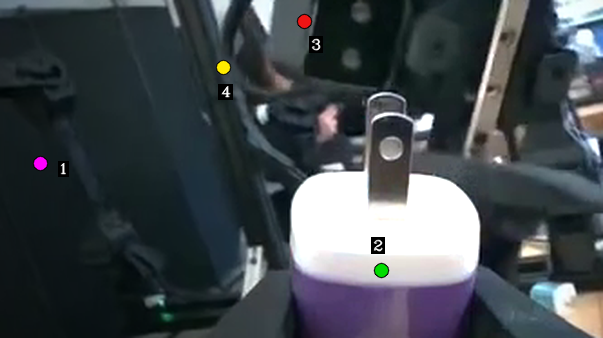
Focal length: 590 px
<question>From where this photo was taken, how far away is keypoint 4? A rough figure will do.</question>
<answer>About 28 inches.</answer>
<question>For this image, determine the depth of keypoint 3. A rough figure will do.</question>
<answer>9 inches, roughly.</answer>
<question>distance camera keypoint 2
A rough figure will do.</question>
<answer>I'd estimate 3 inches.</answer>
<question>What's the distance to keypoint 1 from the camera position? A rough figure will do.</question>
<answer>I'd estimate 109 inches.</answer>
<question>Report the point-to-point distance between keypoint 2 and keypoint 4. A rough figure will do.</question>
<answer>approx 26 inches</answer>
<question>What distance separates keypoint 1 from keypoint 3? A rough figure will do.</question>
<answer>approx 111 inches</answer>
